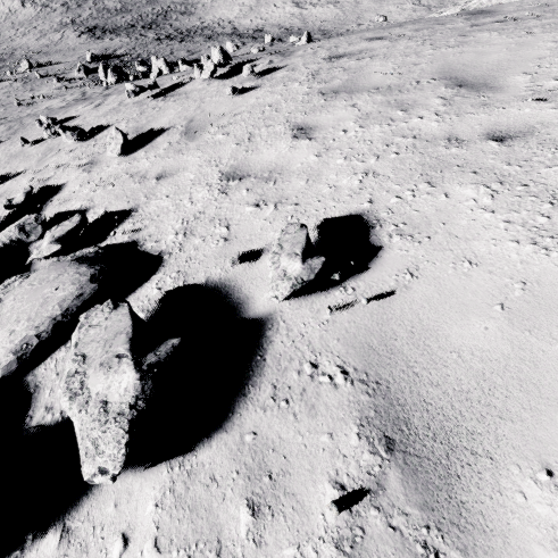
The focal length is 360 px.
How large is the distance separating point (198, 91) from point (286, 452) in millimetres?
8288

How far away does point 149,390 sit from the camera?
2156 mm

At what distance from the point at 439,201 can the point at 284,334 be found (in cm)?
164

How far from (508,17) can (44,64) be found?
5423 cm

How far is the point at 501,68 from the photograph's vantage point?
4.03 m

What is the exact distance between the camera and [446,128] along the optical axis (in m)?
3.54

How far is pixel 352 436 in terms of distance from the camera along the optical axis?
72.5 inches

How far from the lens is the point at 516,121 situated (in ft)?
10.6

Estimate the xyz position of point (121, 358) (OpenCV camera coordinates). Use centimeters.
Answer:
(-96, 49, 232)

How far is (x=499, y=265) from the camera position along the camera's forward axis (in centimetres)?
223

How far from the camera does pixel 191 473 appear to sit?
2.05 meters

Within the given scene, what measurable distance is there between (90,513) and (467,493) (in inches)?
78.3

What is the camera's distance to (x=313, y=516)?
168cm

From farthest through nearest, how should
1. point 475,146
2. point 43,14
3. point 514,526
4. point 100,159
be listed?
point 43,14
point 100,159
point 475,146
point 514,526

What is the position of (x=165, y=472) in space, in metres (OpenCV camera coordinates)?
(-0.63, 1.09, 2.12)

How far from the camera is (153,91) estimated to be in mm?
10136

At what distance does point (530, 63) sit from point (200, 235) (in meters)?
4.15

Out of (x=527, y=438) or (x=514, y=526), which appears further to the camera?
(x=527, y=438)

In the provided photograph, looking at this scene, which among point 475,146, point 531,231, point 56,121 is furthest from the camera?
point 56,121

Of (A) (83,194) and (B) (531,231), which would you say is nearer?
(B) (531,231)

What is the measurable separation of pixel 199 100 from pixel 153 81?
2672 millimetres

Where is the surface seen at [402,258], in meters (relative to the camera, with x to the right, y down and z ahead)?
(0.89, -0.15, 2.55)

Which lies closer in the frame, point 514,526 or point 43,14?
point 514,526
